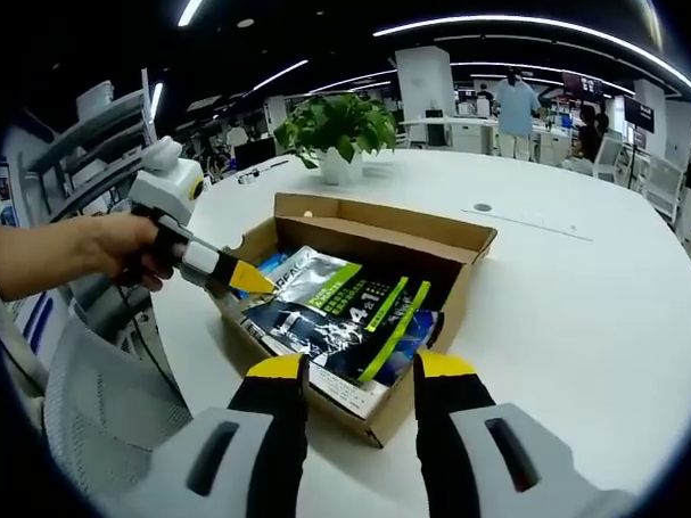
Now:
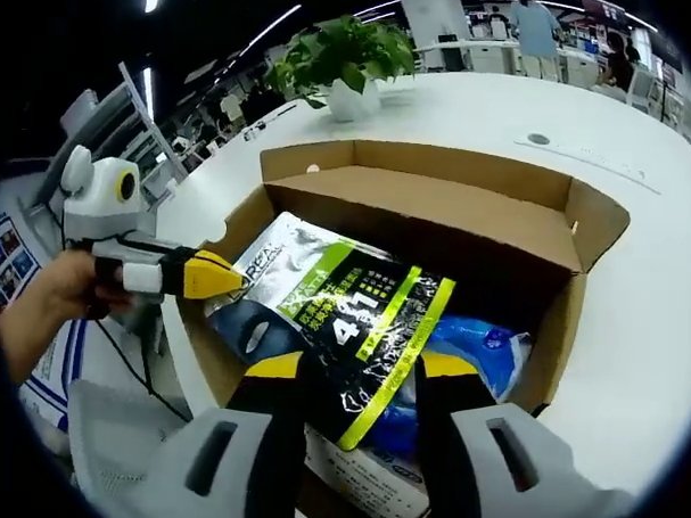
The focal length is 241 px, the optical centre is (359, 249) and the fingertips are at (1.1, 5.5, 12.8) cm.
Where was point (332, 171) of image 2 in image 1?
[322, 218]
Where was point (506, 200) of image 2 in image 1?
[441, 244]
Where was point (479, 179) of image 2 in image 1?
[426, 232]
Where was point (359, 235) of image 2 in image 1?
[355, 258]
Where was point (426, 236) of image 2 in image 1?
[398, 256]
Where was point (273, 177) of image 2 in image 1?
[281, 213]
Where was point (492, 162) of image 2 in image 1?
[436, 220]
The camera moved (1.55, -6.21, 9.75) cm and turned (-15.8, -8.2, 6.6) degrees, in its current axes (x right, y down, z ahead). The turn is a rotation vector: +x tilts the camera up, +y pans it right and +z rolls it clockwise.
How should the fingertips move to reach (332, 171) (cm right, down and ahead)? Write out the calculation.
Same point in image 1: (322, 218)
Lens distortion: too large to triangulate
Depth ≈ 29.6 cm
Right of the camera ≈ -3.4 cm
Down from the camera ≈ -10.1 cm
From the fingertips = (right, down, depth) − fingertips = (-3.4, -10.1, 29.6) − (1.1, 5.5, 12.8) = (-4.5, -15.6, 16.8) cm
If I closed now, would that point be between the fingertips? no
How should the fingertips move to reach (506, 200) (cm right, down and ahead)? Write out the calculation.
Same point in image 1: (441, 244)
Lens distortion: too large to triangulate
Depth ≈ 19.0 cm
Right of the camera ≈ 13.5 cm
Down from the camera ≈ -4.5 cm
From the fingertips = (right, down, depth) − fingertips = (13.5, -4.5, 19.0) − (1.1, 5.5, 12.8) = (12.4, -10.0, 6.2) cm
If I closed now, would that point be between the fingertips? no
